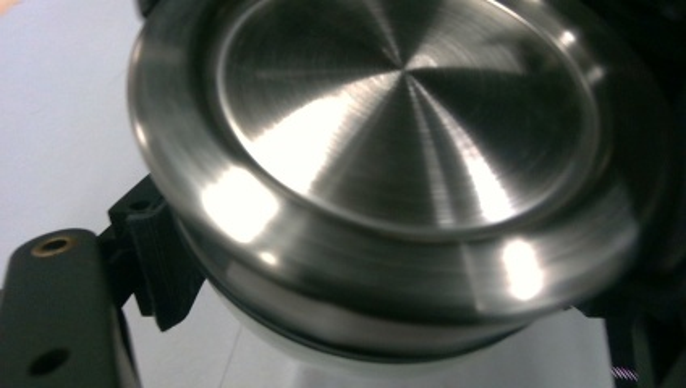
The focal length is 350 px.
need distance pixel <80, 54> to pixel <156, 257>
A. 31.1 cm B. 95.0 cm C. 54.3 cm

A

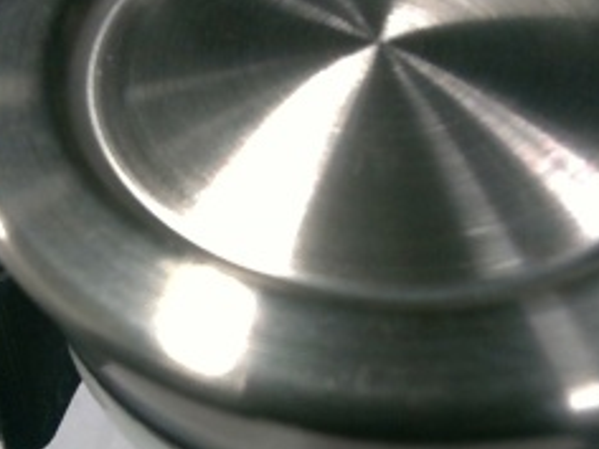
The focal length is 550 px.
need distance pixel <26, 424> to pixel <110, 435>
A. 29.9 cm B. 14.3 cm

B

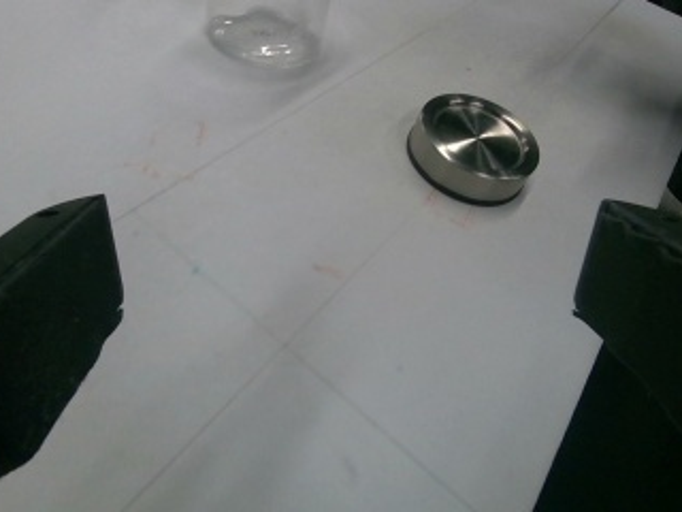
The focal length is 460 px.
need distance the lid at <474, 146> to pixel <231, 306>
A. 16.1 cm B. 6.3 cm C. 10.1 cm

A

